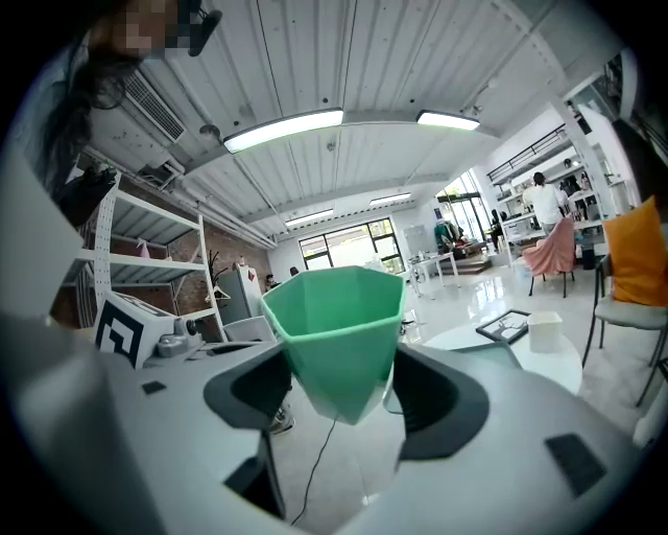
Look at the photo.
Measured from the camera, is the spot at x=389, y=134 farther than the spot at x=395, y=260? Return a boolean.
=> False
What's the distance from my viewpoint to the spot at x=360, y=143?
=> From where the picture was taken, the spot at x=360, y=143 is about 2.13m away.
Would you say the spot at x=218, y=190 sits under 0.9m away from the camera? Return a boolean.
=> False
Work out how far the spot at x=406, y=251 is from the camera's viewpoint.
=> The range from the camera to the spot at x=406, y=251 is 4.76m.
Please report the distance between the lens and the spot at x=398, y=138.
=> From the viewpoint of this photo, the spot at x=398, y=138 is 2.13m away.
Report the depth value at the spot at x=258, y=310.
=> From the lens, the spot at x=258, y=310 is about 2.22m away.
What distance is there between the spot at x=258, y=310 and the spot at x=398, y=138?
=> distance from the spot at x=258, y=310 to the spot at x=398, y=138 is roughly 3.61m
